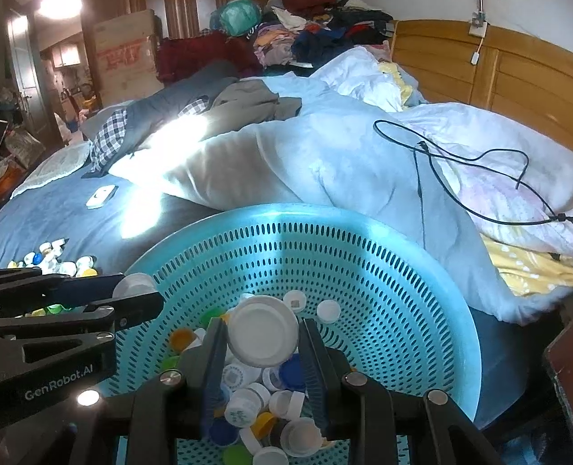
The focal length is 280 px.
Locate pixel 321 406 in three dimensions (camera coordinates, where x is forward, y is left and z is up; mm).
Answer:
(70, -12, -51)

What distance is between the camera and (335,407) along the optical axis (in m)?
0.067

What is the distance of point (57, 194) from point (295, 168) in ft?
2.575

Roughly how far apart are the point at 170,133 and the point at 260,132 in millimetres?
306

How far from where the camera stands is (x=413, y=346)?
0.256 meters

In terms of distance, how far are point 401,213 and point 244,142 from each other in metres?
0.426

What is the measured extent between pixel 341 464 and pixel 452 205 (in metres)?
0.378

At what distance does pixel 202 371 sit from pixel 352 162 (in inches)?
17.76

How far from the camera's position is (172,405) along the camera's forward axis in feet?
0.207

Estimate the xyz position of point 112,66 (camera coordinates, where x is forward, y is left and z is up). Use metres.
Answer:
(1.258, 1.051, 1.095)

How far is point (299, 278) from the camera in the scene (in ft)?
1.215

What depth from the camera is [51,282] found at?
12.0 cm

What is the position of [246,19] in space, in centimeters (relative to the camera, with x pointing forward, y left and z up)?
(139.1, 20.8, 139.2)

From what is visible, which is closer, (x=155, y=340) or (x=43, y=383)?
(x=43, y=383)

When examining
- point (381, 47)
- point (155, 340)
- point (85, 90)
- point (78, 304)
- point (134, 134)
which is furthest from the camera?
point (85, 90)

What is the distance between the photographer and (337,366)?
8.5cm

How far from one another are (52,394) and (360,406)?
0.099 metres

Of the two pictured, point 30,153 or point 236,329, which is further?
point 30,153

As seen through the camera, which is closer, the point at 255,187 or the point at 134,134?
the point at 255,187

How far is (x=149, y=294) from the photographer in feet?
0.487

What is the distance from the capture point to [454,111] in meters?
0.616

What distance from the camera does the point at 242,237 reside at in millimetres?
346

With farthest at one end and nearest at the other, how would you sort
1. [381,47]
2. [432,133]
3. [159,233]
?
[381,47]
[432,133]
[159,233]
